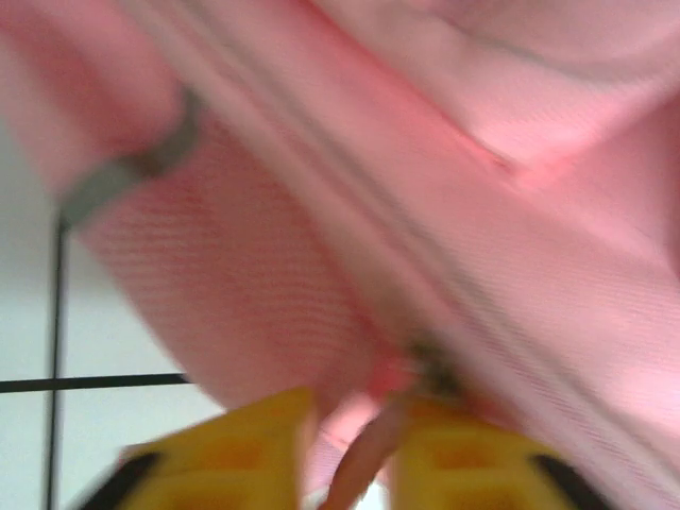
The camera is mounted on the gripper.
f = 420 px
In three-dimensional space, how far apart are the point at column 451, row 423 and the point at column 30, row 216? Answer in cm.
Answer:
The distance of the point at column 451, row 423 from the point at column 30, row 216 is about 15.6cm.
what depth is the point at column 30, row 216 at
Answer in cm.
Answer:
Seen from the camera, the point at column 30, row 216 lies at a depth of 14.8cm.
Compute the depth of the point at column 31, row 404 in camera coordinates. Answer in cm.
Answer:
The z-distance from the camera to the point at column 31, row 404 is 14.4cm.
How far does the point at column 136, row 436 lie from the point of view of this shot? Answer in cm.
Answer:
The point at column 136, row 436 is at a depth of 14.8cm.
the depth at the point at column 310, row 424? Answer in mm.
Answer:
The camera sees the point at column 310, row 424 at a depth of 76mm.
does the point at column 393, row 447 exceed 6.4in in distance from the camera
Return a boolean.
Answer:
False
